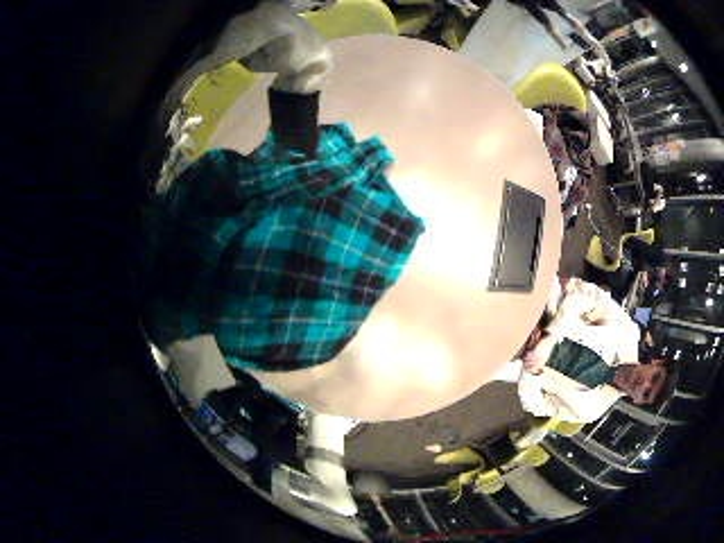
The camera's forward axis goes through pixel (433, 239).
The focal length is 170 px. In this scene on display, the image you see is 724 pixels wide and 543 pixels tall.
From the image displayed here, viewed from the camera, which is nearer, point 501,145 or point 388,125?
point 388,125

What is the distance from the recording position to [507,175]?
0.334 meters

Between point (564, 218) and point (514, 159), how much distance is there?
0.431 meters

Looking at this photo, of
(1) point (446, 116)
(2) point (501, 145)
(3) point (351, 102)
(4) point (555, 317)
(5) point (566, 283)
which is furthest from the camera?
(5) point (566, 283)

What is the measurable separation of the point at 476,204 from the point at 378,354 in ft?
1.072

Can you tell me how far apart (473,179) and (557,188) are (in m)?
0.280

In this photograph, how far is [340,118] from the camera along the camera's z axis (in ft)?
0.751

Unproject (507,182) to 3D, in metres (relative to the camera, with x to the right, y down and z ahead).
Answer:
(0.154, -0.119, 0.329)

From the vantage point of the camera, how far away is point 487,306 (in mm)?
324

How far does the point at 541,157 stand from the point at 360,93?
1.458 feet

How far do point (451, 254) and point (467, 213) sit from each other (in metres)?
0.080

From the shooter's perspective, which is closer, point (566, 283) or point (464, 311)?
point (464, 311)

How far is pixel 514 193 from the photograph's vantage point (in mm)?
336

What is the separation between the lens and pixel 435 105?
0.923 feet

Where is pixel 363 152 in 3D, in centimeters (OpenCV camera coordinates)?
(-10.8, -13.0, 22.8)

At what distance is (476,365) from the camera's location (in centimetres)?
32.0

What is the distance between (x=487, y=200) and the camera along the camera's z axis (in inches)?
12.52

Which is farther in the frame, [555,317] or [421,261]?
[555,317]

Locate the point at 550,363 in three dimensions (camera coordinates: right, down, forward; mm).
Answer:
(479, 511, 506)

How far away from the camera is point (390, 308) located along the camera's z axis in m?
0.266

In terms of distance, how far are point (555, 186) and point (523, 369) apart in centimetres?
70.9

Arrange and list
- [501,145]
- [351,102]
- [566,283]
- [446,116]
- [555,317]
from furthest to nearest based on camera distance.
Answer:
[566,283]
[555,317]
[501,145]
[446,116]
[351,102]

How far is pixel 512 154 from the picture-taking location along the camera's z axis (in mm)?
340
